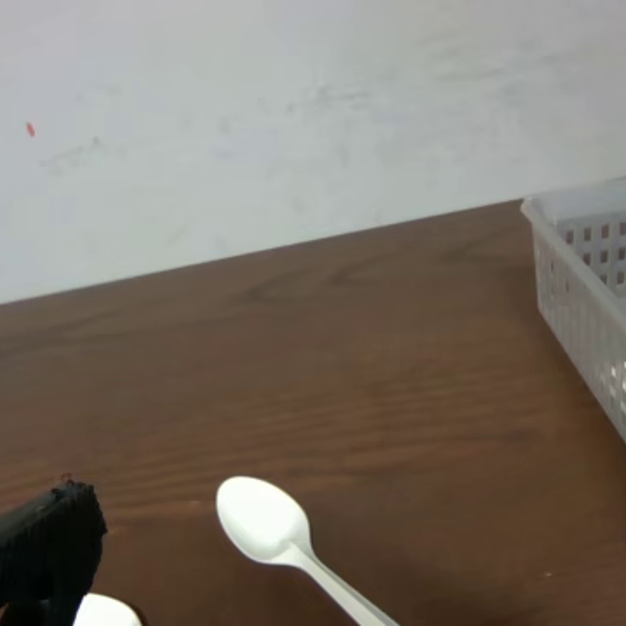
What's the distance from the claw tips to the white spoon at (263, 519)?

Approximately 223 millimeters.

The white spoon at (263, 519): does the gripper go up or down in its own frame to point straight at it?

Down.

